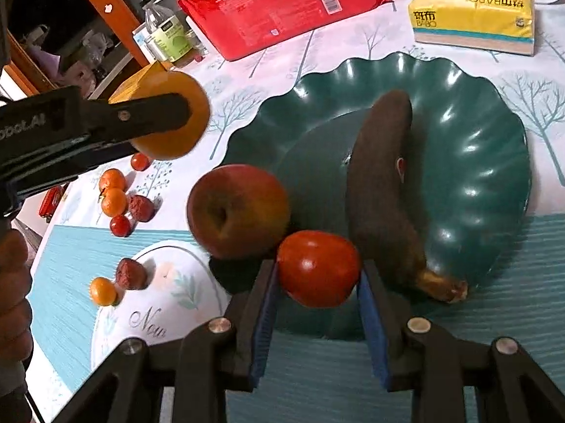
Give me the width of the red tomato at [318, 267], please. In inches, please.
around 1.2 inches
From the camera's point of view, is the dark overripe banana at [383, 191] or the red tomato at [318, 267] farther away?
the dark overripe banana
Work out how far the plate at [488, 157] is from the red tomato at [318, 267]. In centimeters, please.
around 13.5 centimeters
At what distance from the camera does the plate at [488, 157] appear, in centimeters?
around 16.9 centimeters
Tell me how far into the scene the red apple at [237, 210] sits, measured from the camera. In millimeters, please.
around 169 millimeters
